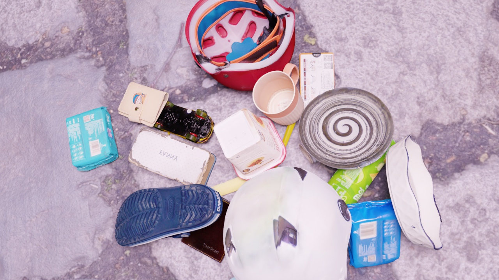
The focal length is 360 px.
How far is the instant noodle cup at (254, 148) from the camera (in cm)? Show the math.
Opposite edges: (237, 111), (268, 169)
True span ≈ 13.1 cm
Span in pixels = sqrt((268 - 237)^2 + (169 - 111)^2) = 66 px
Distance = focal length * true span / span in pixels = 360 * 13.1 / 66 = 71.5 cm
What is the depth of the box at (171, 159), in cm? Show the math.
Opposite edges: (134, 142), (210, 174)
True span ≈ 17.6 cm
Span in pixels = sqrt((210 - 134)^2 + (174 - 142)^2) = 82 px
Distance = focal length * true span / span in pixels = 360 * 17.6 / 82 = 77.3 cm
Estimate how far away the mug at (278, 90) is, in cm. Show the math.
Opposite edges: (287, 63), (286, 125)
True span ≈ 12.3 cm
Span in pixels = sqrt((287 - 286)^2 + (125 - 63)^2) = 62 px
Distance = focal length * true span / span in pixels = 360 * 12.3 / 62 = 71.4 cm
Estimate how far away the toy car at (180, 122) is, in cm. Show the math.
Opposite edges: (160, 112), (212, 131)
True span ≈ 12.1 cm
Span in pixels = sqrt((212 - 160)^2 + (131 - 112)^2) = 55 px
Distance = focal length * true span / span in pixels = 360 * 12.1 / 55 = 79.2 cm
